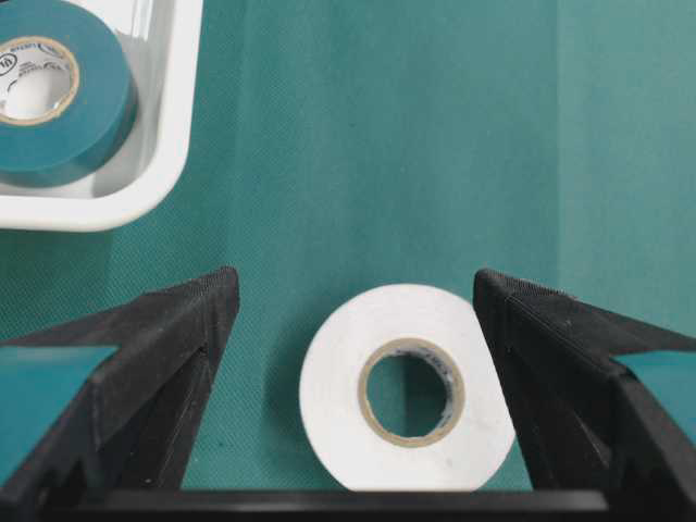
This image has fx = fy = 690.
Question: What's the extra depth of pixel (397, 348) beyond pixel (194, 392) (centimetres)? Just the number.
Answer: 10.2

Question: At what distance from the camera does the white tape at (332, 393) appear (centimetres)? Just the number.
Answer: 23.4

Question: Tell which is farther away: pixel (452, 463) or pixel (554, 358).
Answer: pixel (452, 463)

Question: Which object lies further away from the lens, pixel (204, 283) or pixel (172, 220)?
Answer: pixel (172, 220)

